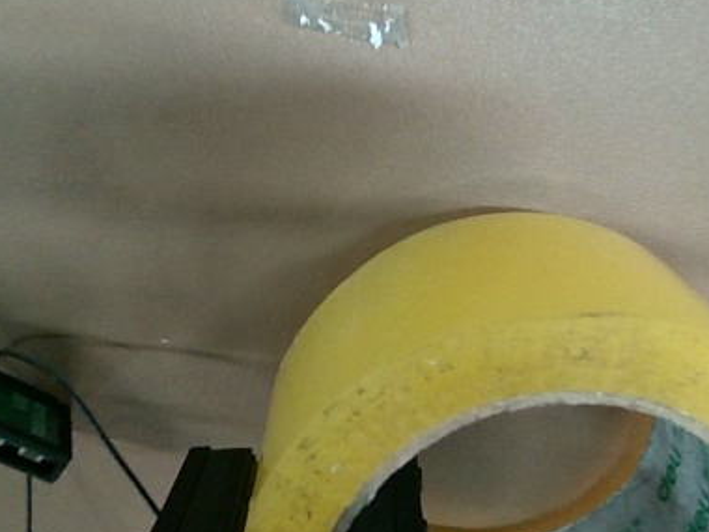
[request] Give me the depth of point 472,346. Use centimeters. Just the number.
[reply] 11.4
[request] Give me the depth of the tape located at 543,322. Use centimeters. Just the number.
[reply] 11.3
[request] Give me the depth of point 12,267. Use centimeters. Just the number.
[reply] 18.3
